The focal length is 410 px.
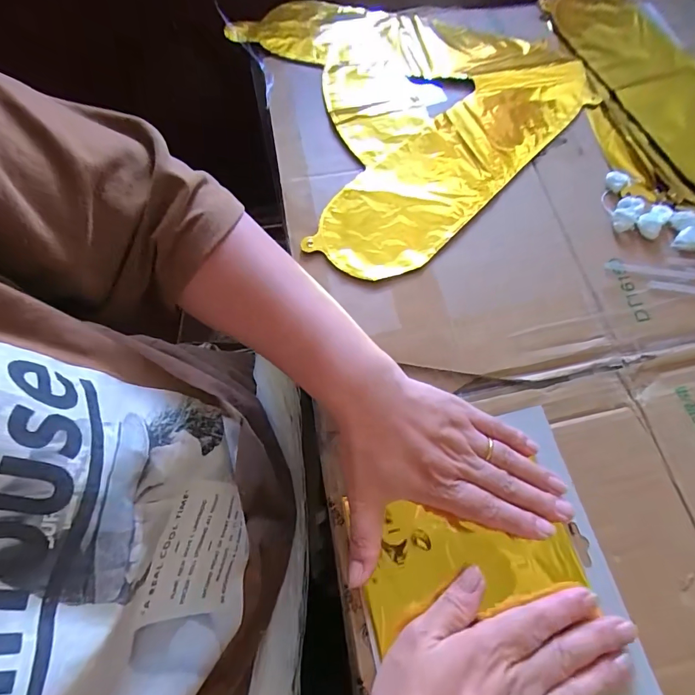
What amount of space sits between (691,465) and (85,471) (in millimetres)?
385

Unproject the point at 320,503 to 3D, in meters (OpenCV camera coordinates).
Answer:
(-0.033, 0.211, 0.571)

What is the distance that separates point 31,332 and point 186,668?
9.53 inches

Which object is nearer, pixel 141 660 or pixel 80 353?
pixel 80 353

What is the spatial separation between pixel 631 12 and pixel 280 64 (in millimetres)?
477

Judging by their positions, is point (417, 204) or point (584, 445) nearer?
point (584, 445)

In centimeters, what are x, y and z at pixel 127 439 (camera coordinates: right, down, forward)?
(-11.3, 4.7, 22.5)

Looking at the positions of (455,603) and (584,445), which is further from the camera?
(584,445)

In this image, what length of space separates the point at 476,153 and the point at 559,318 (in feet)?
0.639

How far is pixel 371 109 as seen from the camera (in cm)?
43.4

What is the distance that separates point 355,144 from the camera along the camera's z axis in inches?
16.59

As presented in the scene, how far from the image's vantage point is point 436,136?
0.413m

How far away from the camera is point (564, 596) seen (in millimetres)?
258

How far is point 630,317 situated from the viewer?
340 millimetres

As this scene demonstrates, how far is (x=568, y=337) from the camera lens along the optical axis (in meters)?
0.332

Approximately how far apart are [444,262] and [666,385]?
0.203 metres

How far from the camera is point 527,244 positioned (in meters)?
0.359

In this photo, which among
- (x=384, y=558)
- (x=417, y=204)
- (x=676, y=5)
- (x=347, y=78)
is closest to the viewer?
(x=384, y=558)

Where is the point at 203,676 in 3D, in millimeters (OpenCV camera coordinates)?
(-99, 228, 304)

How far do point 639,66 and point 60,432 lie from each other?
2.205 feet

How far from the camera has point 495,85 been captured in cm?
43.8

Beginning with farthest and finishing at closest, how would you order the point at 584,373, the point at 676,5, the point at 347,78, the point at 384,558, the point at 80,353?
the point at 676,5, the point at 347,78, the point at 584,373, the point at 384,558, the point at 80,353

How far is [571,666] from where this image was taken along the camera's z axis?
0.796ft
